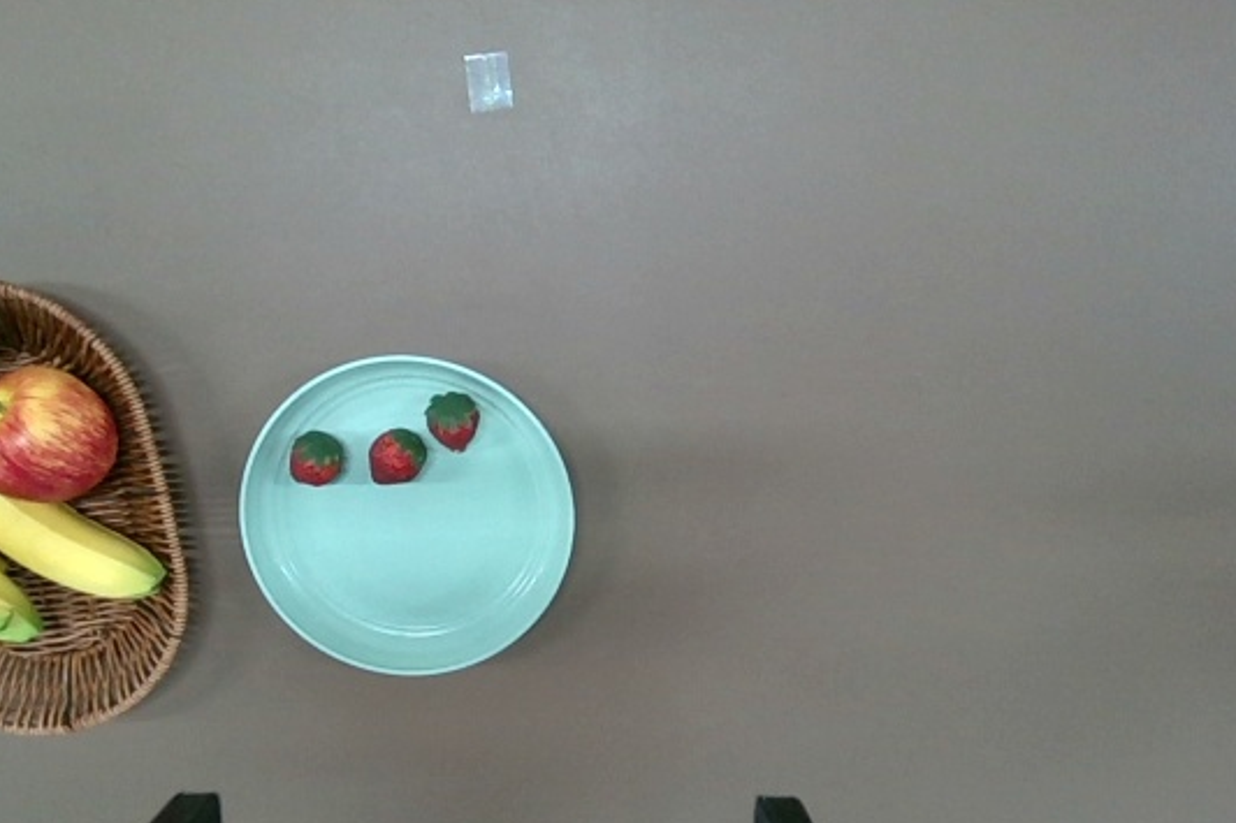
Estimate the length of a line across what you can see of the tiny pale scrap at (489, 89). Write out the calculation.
Actual size ≈ 3.1 cm
Edges: (485, 54), (492, 112)
Size in pixels = √((492 - 485)² + (112 - 54)²) = 58 px
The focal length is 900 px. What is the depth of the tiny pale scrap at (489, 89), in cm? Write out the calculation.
Distance from the camera = focal length × actual size / size in pixels = 900 × 3.1 / 58 = 48.1 cm
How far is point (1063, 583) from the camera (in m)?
0.574
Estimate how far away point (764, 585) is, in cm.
57.3
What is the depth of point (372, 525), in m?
0.557
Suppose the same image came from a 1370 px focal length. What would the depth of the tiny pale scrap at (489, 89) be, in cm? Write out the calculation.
Distance from the camera = focal length × actual size / size in pixels = 1370 × 3.1 / 58 = 73.2 cm
